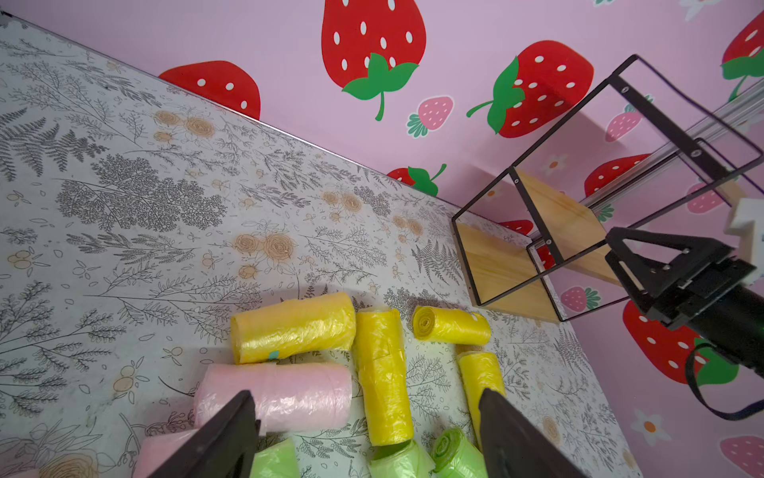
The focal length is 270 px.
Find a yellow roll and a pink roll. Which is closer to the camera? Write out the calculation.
Yellow roll: at (382, 372), depth ≈ 30.2 cm
Pink roll: at (277, 395), depth ≈ 24.4 cm
Compare the depths: 24.4 < 30.2
Closer to the camera: pink roll
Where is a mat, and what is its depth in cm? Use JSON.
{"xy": [124, 185], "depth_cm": 31.3}
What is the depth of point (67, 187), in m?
0.286
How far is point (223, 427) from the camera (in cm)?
6.9
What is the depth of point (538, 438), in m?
0.072
